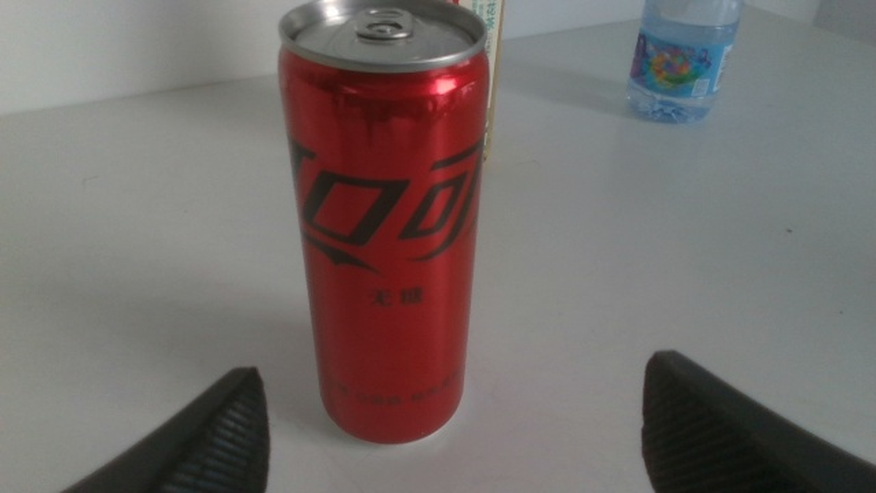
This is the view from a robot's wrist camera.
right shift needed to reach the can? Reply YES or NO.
NO

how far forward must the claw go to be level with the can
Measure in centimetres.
5.1 cm more.

